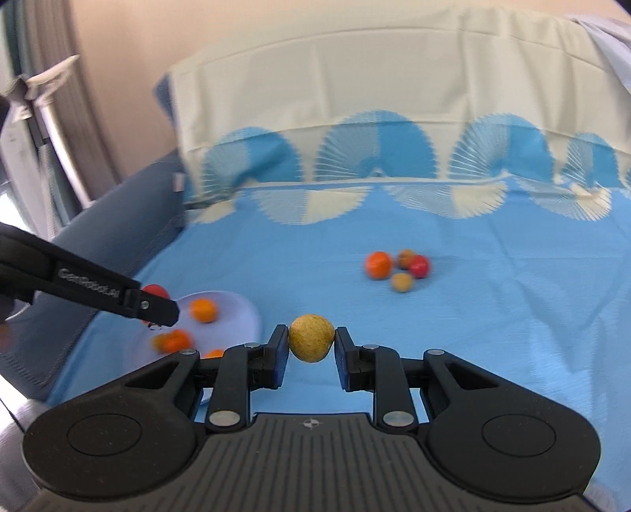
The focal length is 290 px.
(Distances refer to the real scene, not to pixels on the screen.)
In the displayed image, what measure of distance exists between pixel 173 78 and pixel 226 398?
0.791 metres

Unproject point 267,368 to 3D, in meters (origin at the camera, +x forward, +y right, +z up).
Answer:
(0.093, -0.015, -0.034)

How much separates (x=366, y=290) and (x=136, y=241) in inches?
17.82

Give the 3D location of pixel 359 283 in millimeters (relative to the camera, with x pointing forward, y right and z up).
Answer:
(392, 62, -25)

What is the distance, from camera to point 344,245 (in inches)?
18.28

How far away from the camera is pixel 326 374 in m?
0.291

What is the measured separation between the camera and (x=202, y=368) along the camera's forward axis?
0.284 ft

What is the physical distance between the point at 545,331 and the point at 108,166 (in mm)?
1275

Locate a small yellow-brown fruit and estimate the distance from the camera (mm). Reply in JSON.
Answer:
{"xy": [310, 337], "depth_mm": 128}

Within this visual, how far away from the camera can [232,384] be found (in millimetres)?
72

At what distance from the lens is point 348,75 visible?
505 millimetres

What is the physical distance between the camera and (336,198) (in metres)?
0.576

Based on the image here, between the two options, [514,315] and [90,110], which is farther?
[90,110]

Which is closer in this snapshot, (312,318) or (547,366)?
(312,318)

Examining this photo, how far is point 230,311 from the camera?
0.381 meters

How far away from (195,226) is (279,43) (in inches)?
17.47

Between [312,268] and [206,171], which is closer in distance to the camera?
[312,268]

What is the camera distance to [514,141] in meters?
0.468
